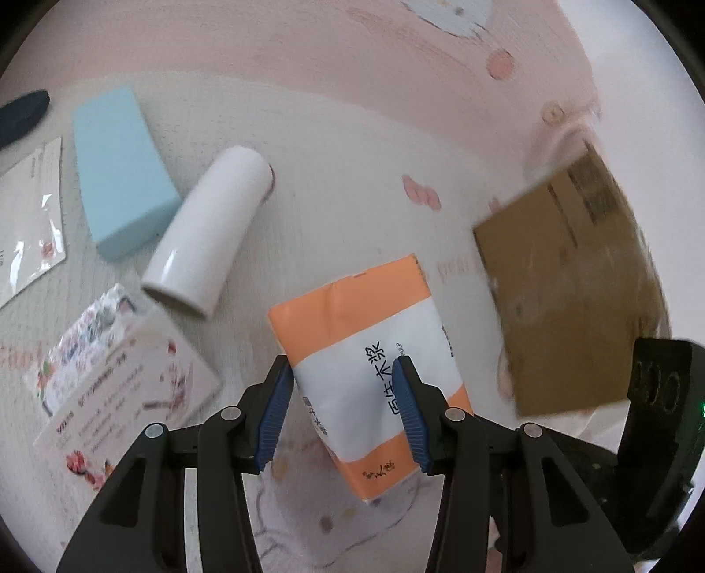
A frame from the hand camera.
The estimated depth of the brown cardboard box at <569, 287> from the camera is 194 mm.
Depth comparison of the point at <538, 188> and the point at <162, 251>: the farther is the point at <538, 188>.
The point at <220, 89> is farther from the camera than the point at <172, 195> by 69 mm.
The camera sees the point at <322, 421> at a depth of 110 mm.
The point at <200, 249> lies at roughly 115 mm from the camera.
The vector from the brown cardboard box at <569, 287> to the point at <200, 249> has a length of 292 mm.
